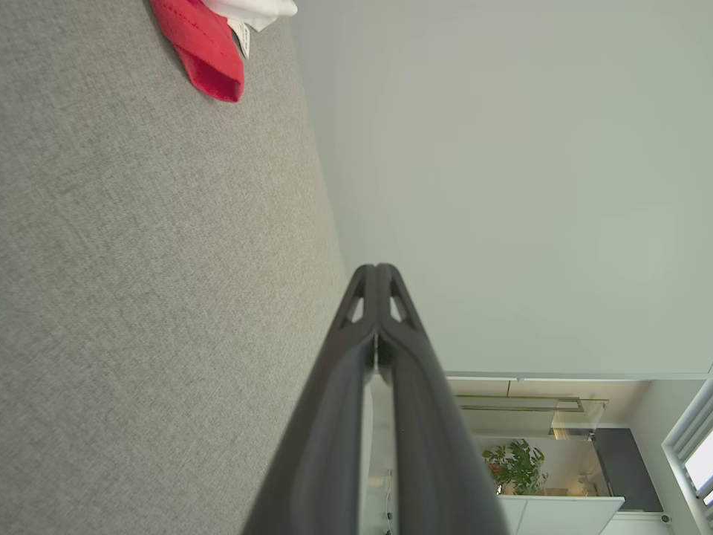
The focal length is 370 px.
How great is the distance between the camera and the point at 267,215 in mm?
252

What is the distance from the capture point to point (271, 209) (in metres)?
0.26

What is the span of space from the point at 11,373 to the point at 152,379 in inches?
2.22

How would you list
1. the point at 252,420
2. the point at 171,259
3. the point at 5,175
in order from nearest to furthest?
the point at 5,175 < the point at 171,259 < the point at 252,420

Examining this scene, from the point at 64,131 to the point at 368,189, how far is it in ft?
2.08

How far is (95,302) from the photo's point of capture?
0.452 ft

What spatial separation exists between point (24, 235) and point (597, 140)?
0.75m

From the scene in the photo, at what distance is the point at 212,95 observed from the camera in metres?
0.19

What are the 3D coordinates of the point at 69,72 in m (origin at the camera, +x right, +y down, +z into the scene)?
(-0.101, -0.069, 0.123)

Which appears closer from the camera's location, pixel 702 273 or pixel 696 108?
pixel 696 108

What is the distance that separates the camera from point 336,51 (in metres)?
0.60

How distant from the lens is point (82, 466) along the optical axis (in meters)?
0.14

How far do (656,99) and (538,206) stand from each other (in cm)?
24.7

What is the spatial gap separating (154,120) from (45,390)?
0.12 meters

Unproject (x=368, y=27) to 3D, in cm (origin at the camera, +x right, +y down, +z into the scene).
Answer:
(2.0, -39.3, 57.4)

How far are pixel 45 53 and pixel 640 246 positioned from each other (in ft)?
2.88

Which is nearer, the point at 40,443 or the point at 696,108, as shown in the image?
the point at 40,443

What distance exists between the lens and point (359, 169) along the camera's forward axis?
713mm

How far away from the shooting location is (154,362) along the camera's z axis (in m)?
0.17

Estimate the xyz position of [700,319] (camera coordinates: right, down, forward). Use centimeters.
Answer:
(74.5, 11.4, 74.9)

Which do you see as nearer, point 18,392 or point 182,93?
point 18,392

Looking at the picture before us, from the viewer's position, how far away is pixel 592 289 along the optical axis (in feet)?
2.49

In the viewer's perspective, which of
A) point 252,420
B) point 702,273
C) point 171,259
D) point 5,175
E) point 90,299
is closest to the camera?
point 5,175
